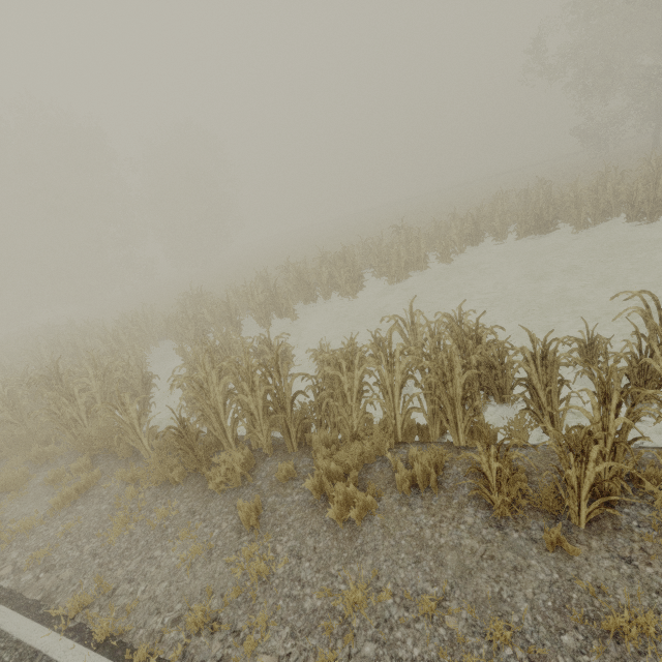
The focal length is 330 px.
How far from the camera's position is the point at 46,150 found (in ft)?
100

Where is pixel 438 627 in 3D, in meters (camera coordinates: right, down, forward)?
(0.93, 2.57, 2.87)

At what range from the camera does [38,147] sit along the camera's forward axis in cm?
2997

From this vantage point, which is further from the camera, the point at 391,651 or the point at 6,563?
the point at 6,563

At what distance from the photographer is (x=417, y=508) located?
3.95m

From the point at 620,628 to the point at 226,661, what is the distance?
3.33m

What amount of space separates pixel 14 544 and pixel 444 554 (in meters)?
6.72

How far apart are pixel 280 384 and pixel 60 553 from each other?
4.07 metres

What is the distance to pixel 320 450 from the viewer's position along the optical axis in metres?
4.89

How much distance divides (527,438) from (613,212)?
45.0 feet

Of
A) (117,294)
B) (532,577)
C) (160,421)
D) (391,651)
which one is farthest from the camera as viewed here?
(117,294)

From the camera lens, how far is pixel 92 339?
1501cm

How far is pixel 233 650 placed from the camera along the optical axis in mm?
3137

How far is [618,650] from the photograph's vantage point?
2453 millimetres

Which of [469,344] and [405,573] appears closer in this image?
[405,573]

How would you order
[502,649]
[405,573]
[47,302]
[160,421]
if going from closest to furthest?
[502,649], [405,573], [160,421], [47,302]

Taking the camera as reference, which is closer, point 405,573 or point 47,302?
point 405,573

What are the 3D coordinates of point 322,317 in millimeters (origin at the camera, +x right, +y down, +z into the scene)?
(-357, -568, 13453)

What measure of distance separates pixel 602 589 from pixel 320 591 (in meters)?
2.53

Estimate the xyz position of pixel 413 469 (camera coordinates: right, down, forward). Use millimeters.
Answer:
(1033, 1734, 4156)

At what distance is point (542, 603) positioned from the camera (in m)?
2.82

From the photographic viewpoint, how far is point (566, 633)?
8.57 feet
